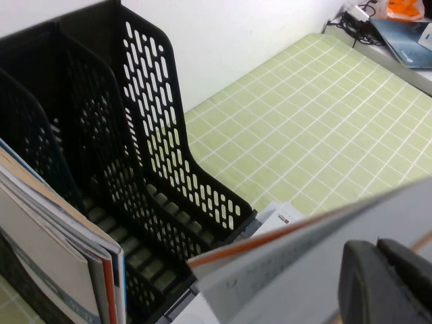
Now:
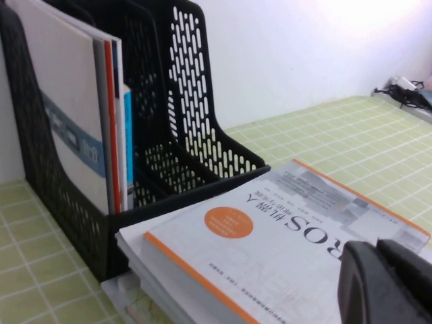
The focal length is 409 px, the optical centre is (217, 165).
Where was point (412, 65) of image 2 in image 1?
out of view
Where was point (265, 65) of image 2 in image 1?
[224, 42]
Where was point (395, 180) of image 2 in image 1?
[359, 158]
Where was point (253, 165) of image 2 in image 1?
[237, 206]
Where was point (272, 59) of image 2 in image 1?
[231, 34]
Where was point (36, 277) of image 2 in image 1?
out of view
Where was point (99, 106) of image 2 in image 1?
[96, 301]
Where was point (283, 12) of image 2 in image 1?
out of view
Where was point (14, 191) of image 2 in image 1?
out of view
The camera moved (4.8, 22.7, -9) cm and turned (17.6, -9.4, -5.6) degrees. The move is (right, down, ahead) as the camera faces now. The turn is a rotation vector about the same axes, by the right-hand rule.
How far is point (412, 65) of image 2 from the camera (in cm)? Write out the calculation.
Same point in image 1: out of view, so can't triangulate
Depth ≈ 128.1 cm
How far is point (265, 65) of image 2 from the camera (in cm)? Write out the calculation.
Same point in image 1: (224, 42)
Lens distortion: small
Without the rotation = (224, 42) rotated by (-17.6, 9.4, 5.6) degrees = (296, 175)
Shift in y = 175 - 65 = 110 px
Pixels from centre = 175 - 165 = 10 px
Depth = (focal length × move down - pixels from centre × move ahead) / shift = (409 × 22.7 - 10 × (-9)) / 110 = (9284.3 - (-90)) / 110 = 9374.3 / 110 = 85.2 cm
